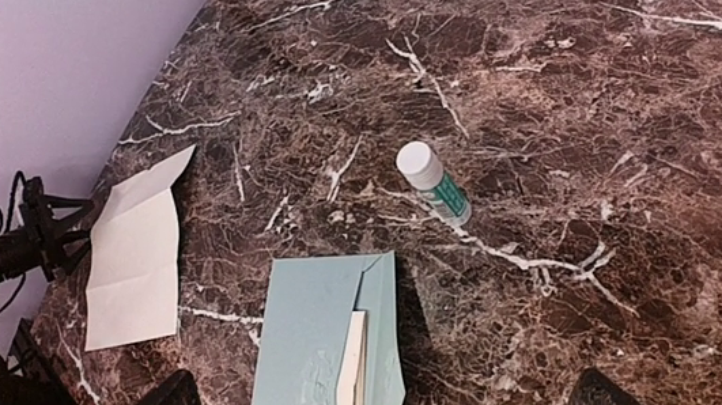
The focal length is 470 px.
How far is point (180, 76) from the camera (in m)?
0.68
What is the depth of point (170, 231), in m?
0.49
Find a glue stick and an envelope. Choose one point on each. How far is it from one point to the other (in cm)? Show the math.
Glue stick: at (420, 166), depth ≈ 28.3 cm
Envelope: at (133, 237), depth ≈ 51.9 cm
Difference in the image plane ≈ 34.4 cm
Depth difference = 51.9 - 28.3 = 23.6 cm
Straight-line distance = sqrt(difference in the image plane^2 + depth difference^2) = sqrt(34.4^2 + 23.6^2) = 41.7 cm
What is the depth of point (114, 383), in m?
0.43
